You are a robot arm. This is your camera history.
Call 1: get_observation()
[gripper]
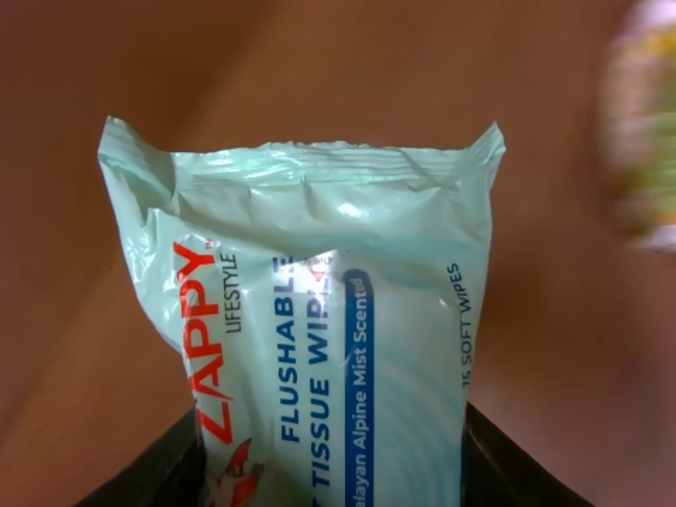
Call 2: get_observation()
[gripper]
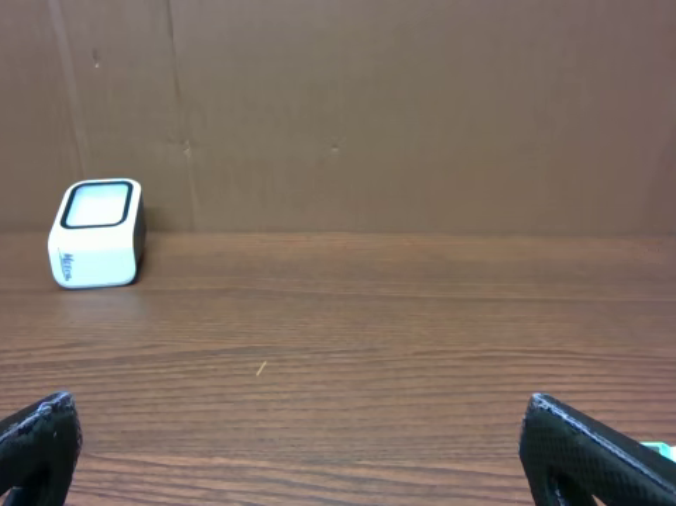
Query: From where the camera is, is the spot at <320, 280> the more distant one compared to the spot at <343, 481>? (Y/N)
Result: Y.
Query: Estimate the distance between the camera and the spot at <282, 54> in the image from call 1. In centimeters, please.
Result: 34.4 cm.
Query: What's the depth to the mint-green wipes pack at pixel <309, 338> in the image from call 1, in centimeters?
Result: 6.4 cm.
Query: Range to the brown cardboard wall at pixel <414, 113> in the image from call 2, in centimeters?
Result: 57.6 cm.
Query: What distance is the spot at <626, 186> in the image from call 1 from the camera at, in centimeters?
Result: 24.1 cm.
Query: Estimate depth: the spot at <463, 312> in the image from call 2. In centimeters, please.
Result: 47.1 cm.
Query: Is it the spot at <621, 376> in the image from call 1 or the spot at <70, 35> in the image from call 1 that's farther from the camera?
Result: The spot at <70, 35> in the image from call 1.
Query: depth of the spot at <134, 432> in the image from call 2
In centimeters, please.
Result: 31.3 cm.
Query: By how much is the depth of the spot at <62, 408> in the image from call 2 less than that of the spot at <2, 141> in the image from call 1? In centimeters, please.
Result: 22.4 cm.
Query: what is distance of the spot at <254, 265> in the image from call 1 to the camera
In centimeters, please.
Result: 6.8 cm.
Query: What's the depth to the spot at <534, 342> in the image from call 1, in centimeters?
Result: 27.3 cm.
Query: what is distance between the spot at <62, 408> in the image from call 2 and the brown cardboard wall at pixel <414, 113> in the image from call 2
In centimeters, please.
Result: 55.2 cm.
